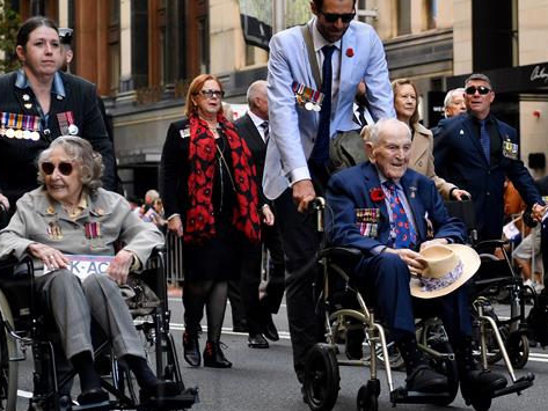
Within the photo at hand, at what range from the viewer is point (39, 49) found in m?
9.06

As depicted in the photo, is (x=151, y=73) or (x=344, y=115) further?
(x=151, y=73)

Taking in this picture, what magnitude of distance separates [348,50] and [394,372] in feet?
7.71

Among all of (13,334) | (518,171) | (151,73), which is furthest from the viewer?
(151,73)

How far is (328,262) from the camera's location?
28.4ft

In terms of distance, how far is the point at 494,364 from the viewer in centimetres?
1085

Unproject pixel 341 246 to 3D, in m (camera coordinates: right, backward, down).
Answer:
(0.32, -8.48, 0.20)

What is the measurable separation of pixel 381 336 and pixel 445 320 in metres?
0.35

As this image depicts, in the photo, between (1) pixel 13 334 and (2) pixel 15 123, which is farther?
(2) pixel 15 123

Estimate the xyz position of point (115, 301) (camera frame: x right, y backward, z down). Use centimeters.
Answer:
(-68, -749, 41)

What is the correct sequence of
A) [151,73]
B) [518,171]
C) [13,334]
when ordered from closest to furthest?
[13,334], [518,171], [151,73]

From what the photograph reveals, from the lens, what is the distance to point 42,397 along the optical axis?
7.53 metres

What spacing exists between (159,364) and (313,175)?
2004 millimetres

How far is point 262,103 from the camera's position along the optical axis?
538 inches

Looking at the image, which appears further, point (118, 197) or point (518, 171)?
point (518, 171)

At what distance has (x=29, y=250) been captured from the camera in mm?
7627

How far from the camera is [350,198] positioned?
8.56 m

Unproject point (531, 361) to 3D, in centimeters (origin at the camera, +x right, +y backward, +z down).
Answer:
(174, -1186, 106)

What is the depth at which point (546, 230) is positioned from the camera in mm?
13671

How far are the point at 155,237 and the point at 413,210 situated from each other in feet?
4.80

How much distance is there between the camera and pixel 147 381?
24.2 ft

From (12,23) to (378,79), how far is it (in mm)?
32648

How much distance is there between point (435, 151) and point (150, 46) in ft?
123
